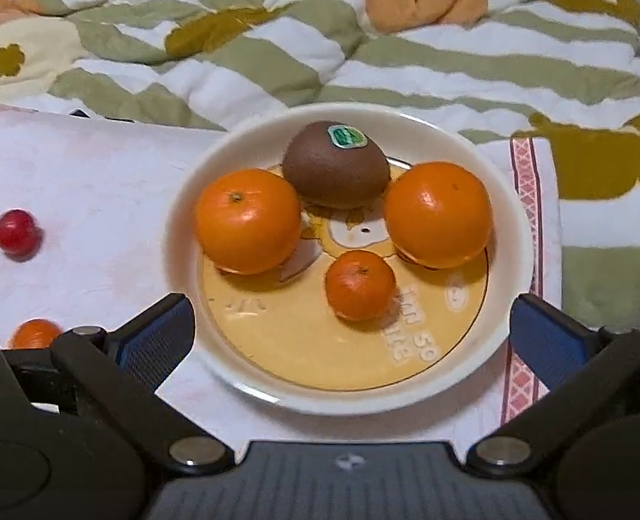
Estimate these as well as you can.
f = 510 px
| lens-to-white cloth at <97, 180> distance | 34.4 cm |
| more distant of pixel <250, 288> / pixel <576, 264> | pixel <576, 264> |
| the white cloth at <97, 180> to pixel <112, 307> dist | 10.7 cm |
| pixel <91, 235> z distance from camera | 31.8 cm |
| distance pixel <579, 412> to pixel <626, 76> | 76.4 cm |
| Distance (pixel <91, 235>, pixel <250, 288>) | 11.8 cm |
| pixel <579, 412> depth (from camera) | 6.8 cm |
